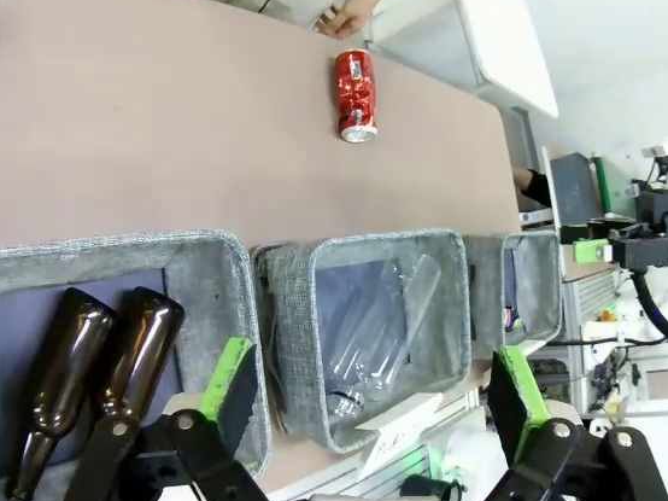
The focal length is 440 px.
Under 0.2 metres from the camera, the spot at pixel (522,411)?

yes

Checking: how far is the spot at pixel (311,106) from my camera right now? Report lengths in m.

about 0.579 metres

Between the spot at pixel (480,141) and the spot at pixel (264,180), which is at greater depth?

the spot at pixel (480,141)

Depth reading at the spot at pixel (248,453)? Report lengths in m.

about 0.369 metres

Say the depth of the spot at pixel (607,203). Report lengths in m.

about 1.621 metres

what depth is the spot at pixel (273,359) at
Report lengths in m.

about 0.458 metres

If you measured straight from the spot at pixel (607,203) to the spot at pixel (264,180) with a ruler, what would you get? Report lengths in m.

about 1.679 metres

